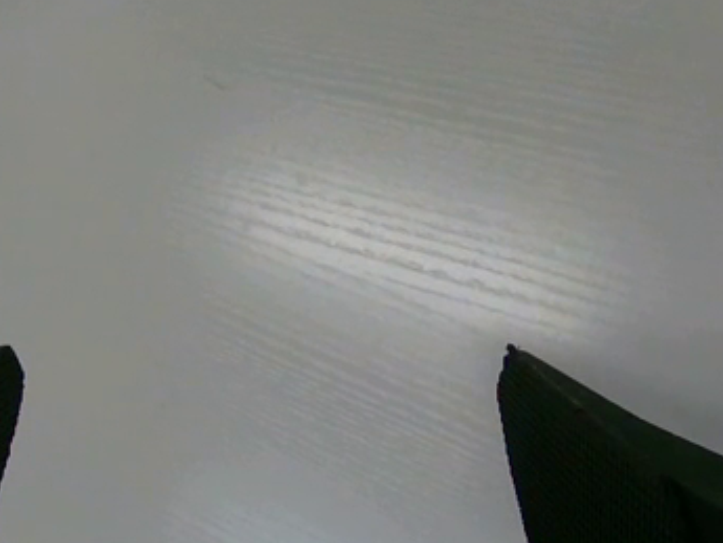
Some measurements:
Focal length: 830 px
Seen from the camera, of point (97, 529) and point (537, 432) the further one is point (97, 529).
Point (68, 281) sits 38 cm from the camera.
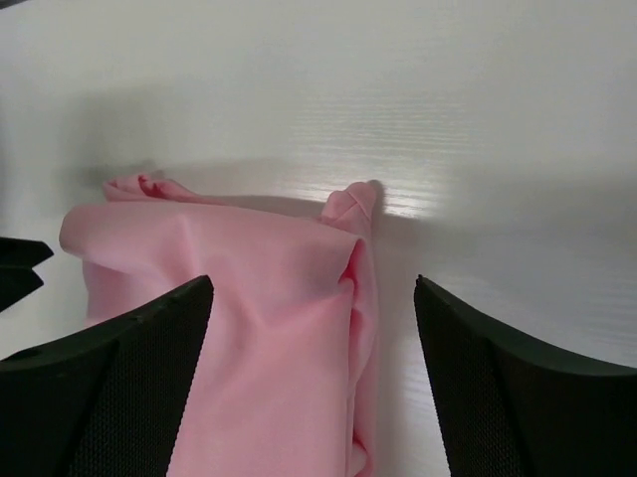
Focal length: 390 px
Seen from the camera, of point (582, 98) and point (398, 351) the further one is point (398, 351).
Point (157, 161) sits 28 cm from the camera.
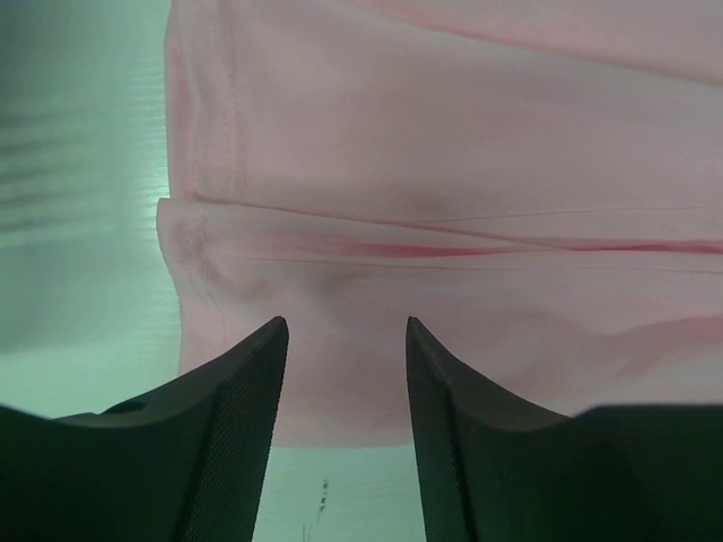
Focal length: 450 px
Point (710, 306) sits 21 cm from the camera.
